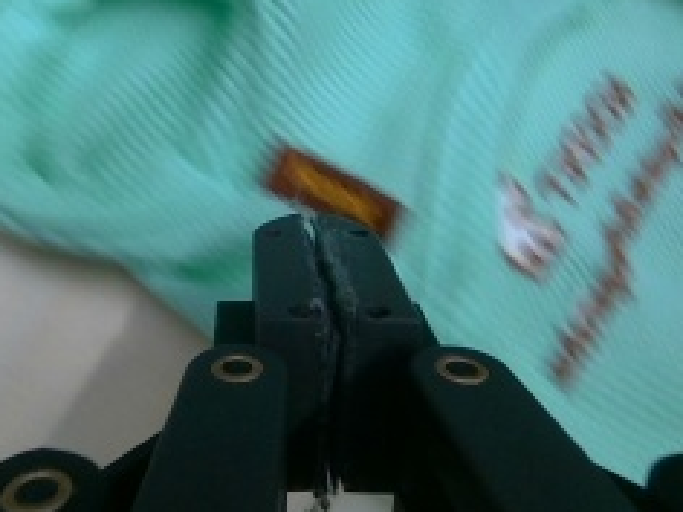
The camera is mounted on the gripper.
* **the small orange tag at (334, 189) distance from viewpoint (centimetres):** 11
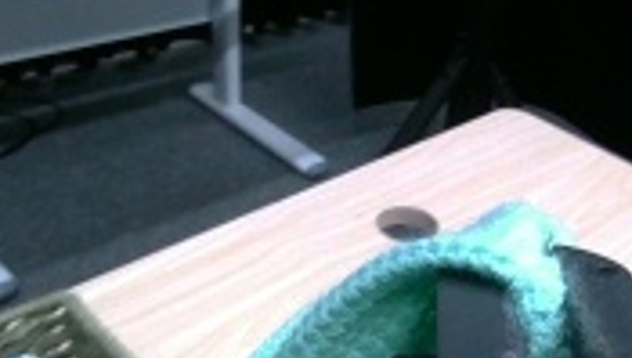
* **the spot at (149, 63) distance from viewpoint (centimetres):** 239
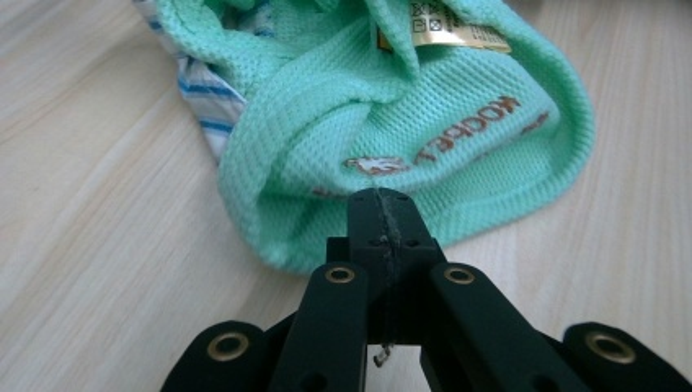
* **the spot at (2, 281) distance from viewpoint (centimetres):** 11
